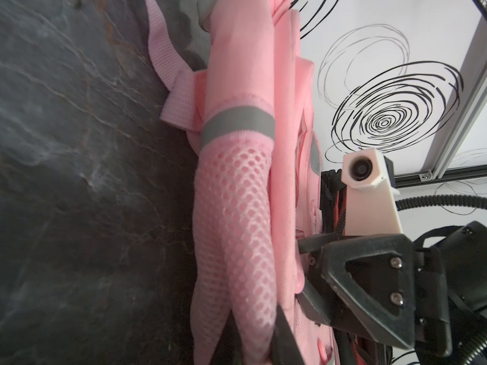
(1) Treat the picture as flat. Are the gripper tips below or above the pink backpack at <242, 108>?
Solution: Below.
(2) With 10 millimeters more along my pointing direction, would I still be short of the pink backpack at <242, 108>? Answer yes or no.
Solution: Yes.
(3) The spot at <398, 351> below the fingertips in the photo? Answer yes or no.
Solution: Yes.
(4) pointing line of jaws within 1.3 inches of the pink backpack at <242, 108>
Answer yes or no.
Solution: No.
